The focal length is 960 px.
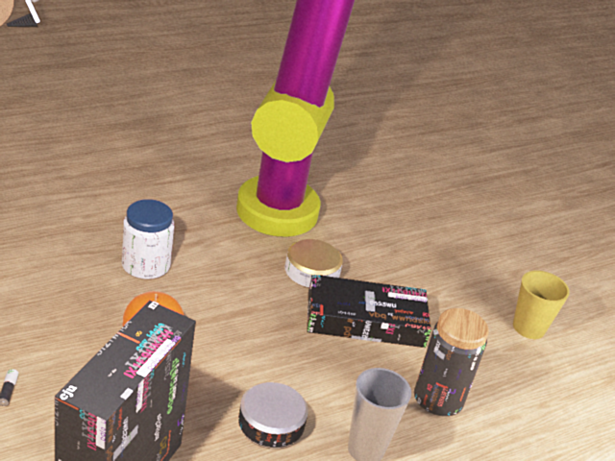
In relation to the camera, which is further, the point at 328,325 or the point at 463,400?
the point at 328,325

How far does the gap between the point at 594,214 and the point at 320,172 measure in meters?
0.501

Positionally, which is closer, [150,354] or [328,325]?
[150,354]

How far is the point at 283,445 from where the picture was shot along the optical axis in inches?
46.65

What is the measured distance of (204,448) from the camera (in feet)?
3.845

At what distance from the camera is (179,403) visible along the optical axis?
1103mm

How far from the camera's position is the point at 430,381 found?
1247mm

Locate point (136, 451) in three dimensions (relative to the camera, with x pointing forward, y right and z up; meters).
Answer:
(1.031, -0.183, -0.237)

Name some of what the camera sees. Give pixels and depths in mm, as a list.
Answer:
- box (368, 311): 1366 mm
- can (311, 260): 1443 mm

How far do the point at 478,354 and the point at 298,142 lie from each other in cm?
43.0

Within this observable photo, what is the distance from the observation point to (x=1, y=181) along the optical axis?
60.56 inches

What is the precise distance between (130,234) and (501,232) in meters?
0.647

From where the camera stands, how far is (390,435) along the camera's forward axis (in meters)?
1.165

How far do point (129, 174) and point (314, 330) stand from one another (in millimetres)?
459

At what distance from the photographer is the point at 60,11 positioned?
205.2 cm

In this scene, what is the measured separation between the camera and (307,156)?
1491 millimetres

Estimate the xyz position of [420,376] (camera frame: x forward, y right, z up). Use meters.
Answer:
(1.270, 0.149, -0.192)

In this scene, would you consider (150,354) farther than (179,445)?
No
